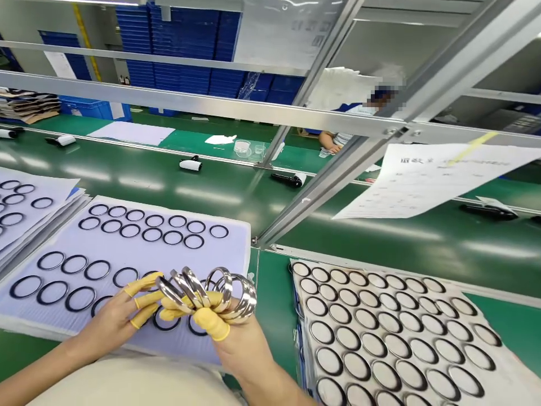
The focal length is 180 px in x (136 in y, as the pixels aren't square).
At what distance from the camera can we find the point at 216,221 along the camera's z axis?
1.719 feet

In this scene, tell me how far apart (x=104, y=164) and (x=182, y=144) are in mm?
810

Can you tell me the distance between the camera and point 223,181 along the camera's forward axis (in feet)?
3.662

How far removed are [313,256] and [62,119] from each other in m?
2.135

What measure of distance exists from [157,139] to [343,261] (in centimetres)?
129.4

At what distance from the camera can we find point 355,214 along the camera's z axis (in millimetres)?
365

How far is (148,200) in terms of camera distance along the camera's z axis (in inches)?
50.03

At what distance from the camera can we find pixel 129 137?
91.3 cm

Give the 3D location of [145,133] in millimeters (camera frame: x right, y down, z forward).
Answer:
(-823, -649, 1004)

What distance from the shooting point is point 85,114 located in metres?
1.052

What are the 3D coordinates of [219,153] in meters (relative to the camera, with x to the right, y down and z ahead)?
(-0.326, -0.440, 1.145)

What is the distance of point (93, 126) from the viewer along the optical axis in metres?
1.165

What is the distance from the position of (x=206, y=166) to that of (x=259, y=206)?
60.0cm

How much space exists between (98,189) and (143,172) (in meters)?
0.468

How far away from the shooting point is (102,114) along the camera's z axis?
113.6 centimetres

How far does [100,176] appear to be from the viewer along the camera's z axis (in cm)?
113.3

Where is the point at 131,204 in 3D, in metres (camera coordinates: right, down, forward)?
(-0.422, 0.009, 0.454)
